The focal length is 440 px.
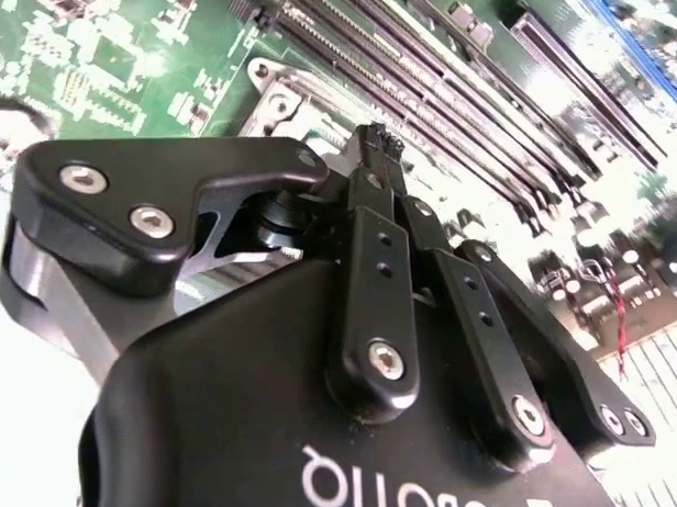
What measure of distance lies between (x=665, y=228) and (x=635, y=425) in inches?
5.91

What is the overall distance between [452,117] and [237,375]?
13.9cm

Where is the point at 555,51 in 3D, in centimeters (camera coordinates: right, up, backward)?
(7.2, 6.7, -14.3)

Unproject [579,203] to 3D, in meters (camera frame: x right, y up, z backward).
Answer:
(0.097, 0.020, -0.175)

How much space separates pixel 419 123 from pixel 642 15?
0.075 metres

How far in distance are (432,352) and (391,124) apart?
0.357ft

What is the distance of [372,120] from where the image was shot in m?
0.169

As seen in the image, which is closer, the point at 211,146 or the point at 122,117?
the point at 211,146

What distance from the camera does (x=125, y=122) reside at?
0.567ft

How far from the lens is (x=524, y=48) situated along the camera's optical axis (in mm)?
152

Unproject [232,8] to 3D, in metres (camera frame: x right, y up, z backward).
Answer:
(-0.031, 0.073, -0.128)

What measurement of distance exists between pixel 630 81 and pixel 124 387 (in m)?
0.189

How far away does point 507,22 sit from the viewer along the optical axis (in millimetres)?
142

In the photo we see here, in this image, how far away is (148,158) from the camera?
8.8 centimetres

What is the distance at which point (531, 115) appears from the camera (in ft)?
0.540

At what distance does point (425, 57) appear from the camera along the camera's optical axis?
151 mm

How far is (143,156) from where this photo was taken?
0.088 meters

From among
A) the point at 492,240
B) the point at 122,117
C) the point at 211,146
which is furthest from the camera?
the point at 492,240

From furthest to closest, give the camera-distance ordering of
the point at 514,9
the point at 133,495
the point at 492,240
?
the point at 492,240
the point at 514,9
the point at 133,495

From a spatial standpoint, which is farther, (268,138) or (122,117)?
(122,117)

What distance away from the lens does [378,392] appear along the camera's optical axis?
65 millimetres

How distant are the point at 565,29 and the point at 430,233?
0.091 meters

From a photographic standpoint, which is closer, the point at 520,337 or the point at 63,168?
the point at 63,168
